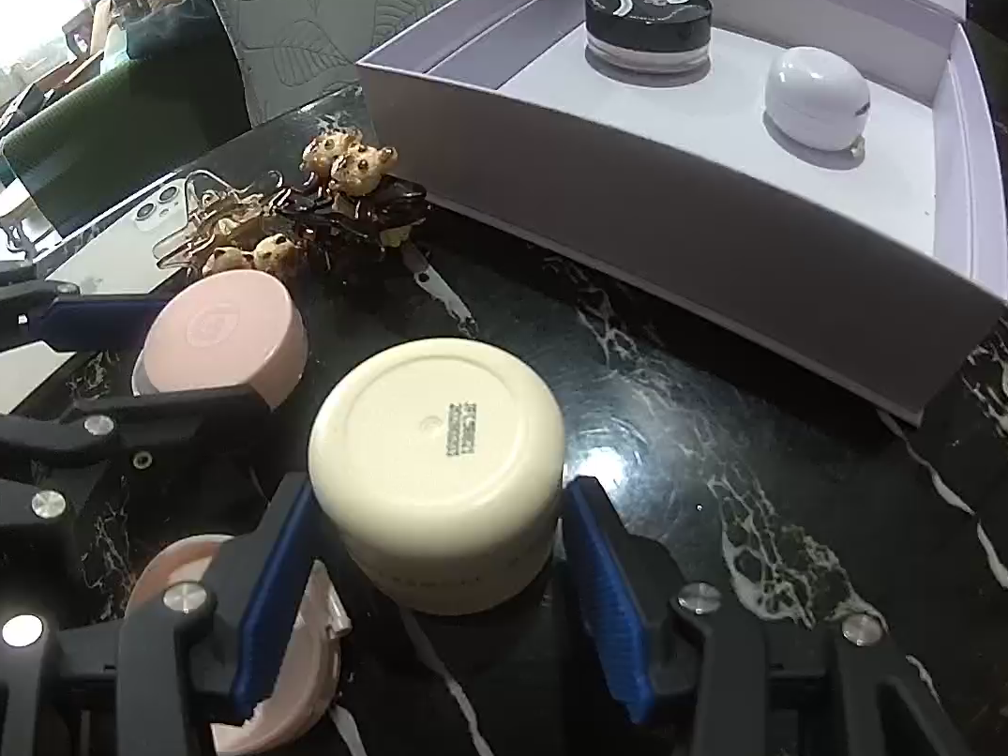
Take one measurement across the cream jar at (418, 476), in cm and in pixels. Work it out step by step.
True size ≈ 5.0 cm
Endpoints: (309, 476), (563, 476)
Size in the image = 563 − 309 = 254 px
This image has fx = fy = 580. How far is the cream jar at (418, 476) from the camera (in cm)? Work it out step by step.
Depth = focal length × true size / size in the image = 580 × 5.0 / 254 = 11.4 cm
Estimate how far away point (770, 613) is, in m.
0.119
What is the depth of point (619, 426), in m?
0.160
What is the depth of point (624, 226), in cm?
17.1
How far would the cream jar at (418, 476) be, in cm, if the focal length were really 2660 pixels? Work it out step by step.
Depth = focal length × true size / size in the image = 2660 × 5.0 / 254 = 52.4 cm
